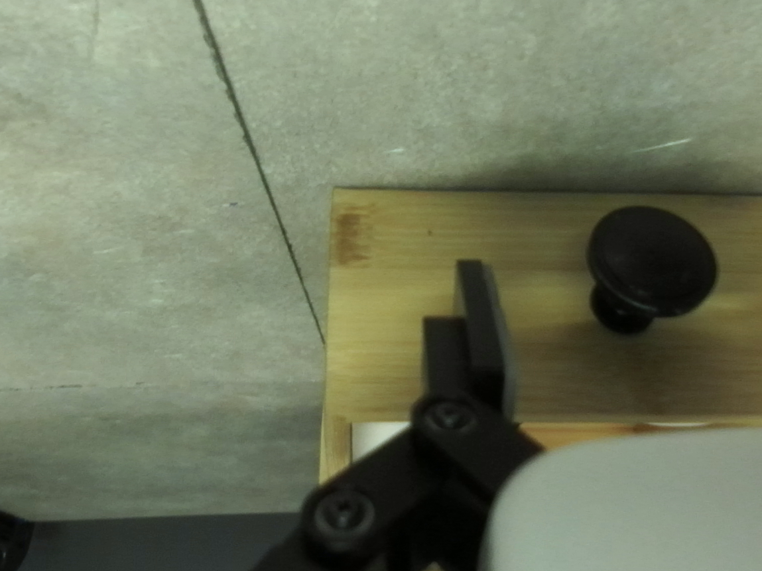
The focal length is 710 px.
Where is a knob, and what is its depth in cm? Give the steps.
Location: (654, 260)
Endpoints: (590, 273), (716, 262)
Size in the image = sqrt((716 - 590)^2 + (273 - 262)^2) = 126 px
Actual size ≈ 2.9 cm
Depth = focal length * actual size / size in the image = 710 * 2.9 / 126 = 16.3 cm
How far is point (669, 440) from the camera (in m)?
0.08
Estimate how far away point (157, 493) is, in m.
0.53
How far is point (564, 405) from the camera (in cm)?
16.8
